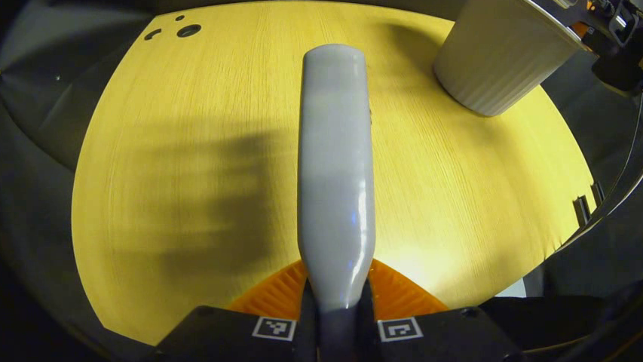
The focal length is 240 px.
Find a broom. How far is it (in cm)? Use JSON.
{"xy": [336, 168], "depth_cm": 11.1}
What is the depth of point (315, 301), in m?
0.094
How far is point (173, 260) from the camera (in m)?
0.186
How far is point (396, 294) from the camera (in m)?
0.092
